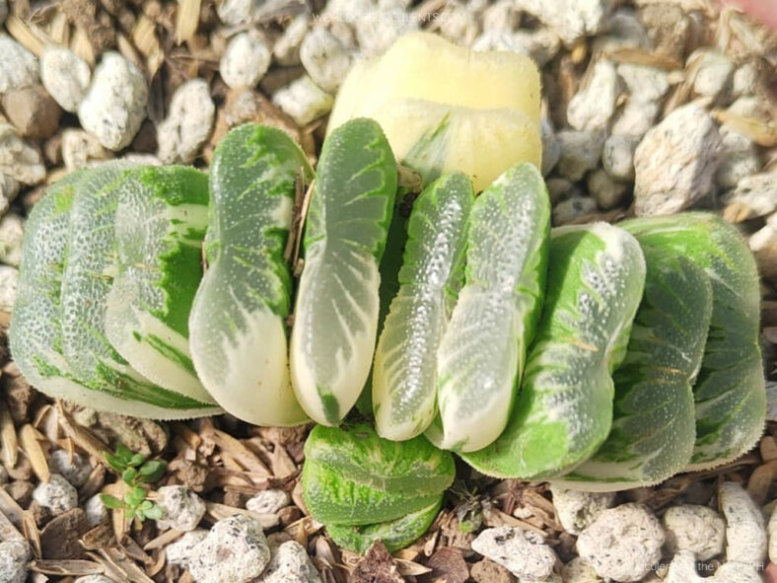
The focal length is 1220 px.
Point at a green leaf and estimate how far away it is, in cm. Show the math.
Position in the image: (343, 270)
Edge pixels: (322, 421), (361, 119)
Span in pixels = √((361 − 322)² + (421 − 119)²) = 305 px
True span ≈ 2.1 cm
Distance from the camera = focal length × true span / span in pixels = 1220 × 2.1 / 305 = 8.4 cm
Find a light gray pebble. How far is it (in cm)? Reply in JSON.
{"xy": [676, 162], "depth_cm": 10.1}
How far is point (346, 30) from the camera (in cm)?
11.1
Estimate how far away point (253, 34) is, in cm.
11.0
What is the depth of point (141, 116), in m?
0.109
